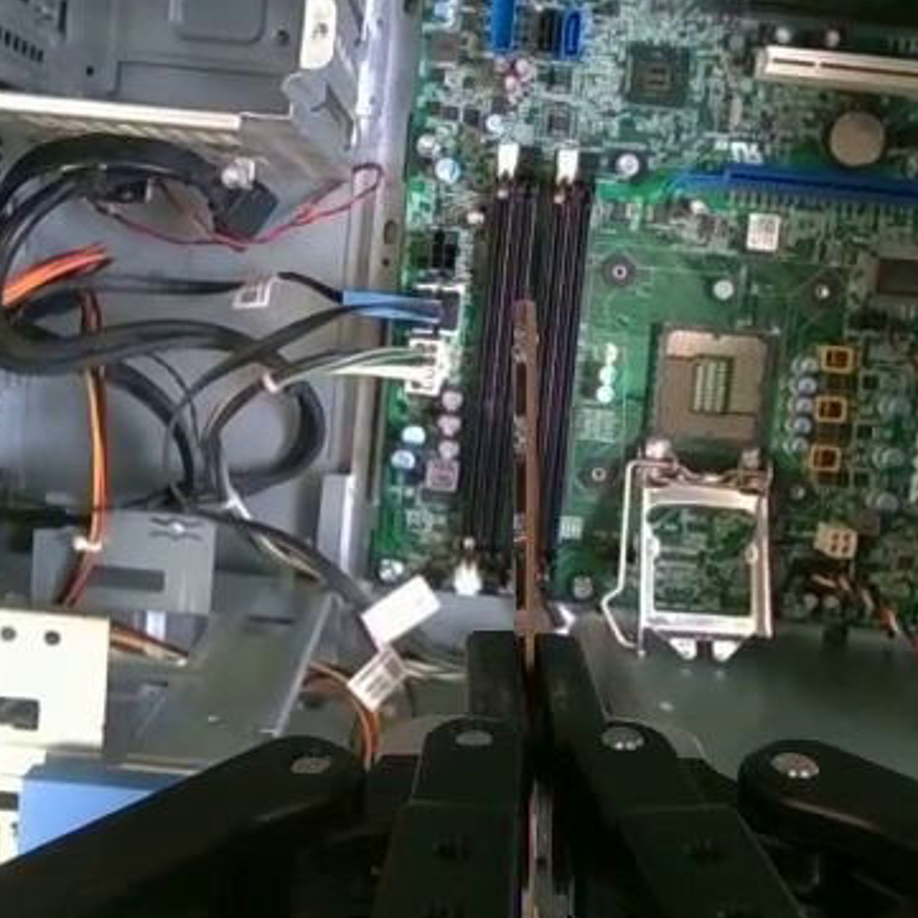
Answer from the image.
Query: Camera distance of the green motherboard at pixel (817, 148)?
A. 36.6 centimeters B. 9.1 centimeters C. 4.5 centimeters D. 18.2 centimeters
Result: A.
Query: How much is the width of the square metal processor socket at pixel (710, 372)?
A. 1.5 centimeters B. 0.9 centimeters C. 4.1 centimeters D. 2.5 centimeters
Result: C.
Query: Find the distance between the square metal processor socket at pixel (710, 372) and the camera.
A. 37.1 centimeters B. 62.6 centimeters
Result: A.
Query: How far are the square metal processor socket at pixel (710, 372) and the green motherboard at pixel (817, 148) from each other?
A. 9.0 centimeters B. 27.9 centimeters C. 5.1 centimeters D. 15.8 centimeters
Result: A.
